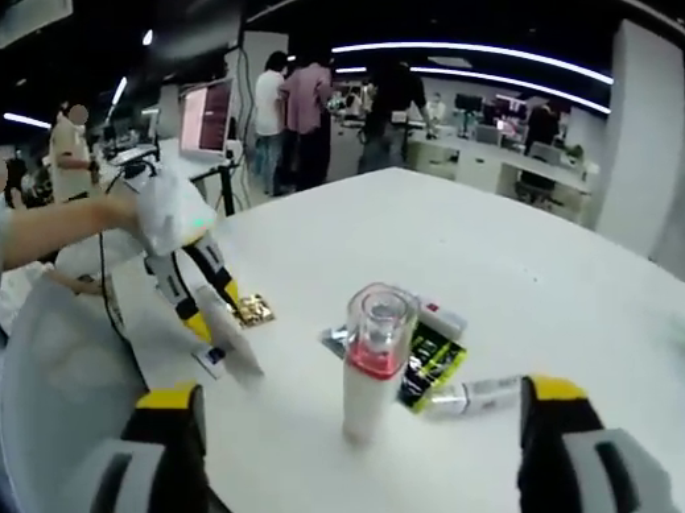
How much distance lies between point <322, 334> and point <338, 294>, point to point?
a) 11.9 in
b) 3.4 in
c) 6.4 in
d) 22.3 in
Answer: b
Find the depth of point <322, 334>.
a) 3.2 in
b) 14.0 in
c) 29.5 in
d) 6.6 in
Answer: b
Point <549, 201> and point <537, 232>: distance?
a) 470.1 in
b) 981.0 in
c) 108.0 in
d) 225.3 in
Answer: c
